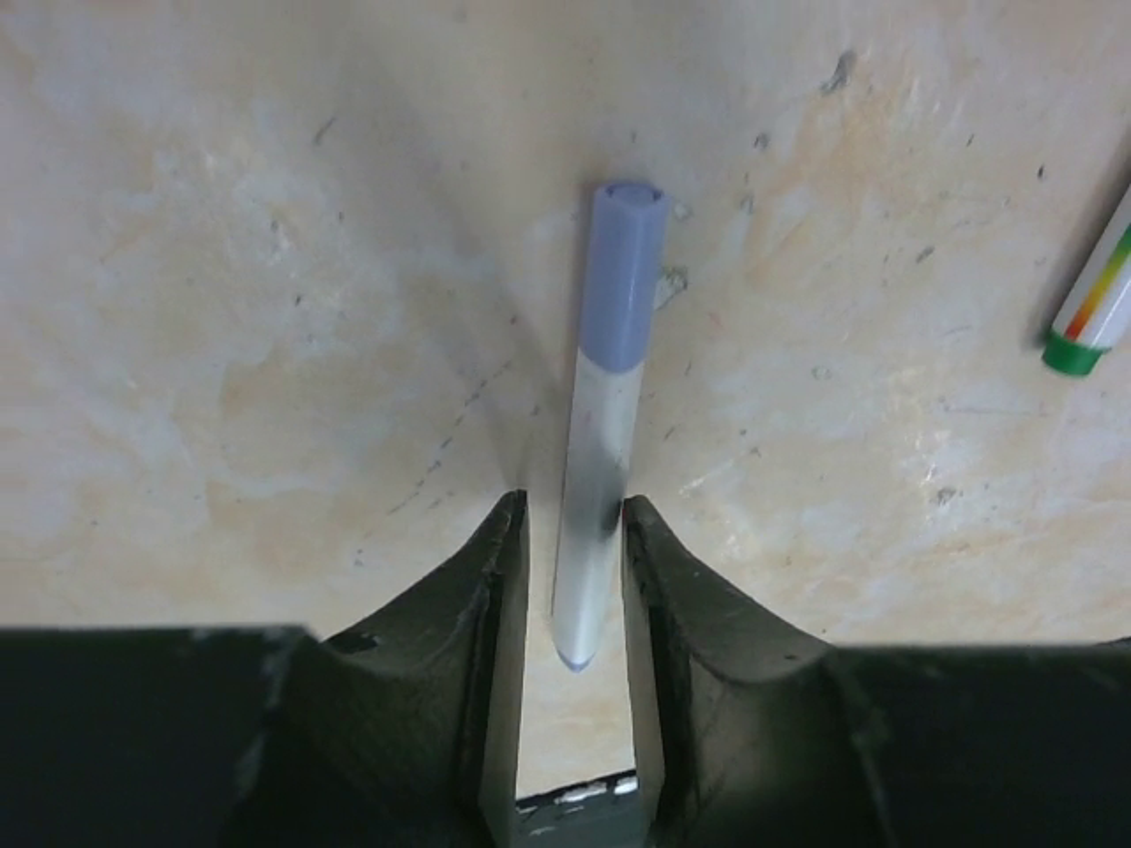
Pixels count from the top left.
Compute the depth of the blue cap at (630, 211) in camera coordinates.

~4.2 inches

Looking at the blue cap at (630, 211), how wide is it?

~0.5 inches

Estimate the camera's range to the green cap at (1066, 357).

~5.1 inches

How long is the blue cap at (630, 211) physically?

~1.3 inches

